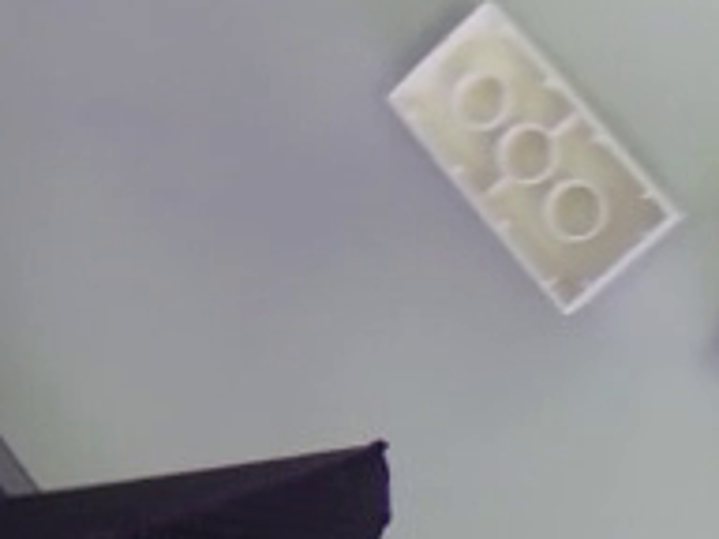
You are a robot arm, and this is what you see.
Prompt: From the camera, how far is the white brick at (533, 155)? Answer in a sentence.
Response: The z-distance from the camera to the white brick at (533, 155) is 20 centimeters.

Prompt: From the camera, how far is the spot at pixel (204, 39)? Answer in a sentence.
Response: The z-distance from the camera to the spot at pixel (204, 39) is 24 centimeters.

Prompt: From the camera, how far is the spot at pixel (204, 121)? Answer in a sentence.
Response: The z-distance from the camera to the spot at pixel (204, 121) is 24 centimeters.

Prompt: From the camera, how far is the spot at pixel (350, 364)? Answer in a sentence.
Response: The z-distance from the camera to the spot at pixel (350, 364) is 22 centimeters.

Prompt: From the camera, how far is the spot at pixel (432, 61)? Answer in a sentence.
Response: The z-distance from the camera to the spot at pixel (432, 61) is 21 centimeters.

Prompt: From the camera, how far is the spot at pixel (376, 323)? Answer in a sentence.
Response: The z-distance from the camera to the spot at pixel (376, 323) is 22 centimeters.

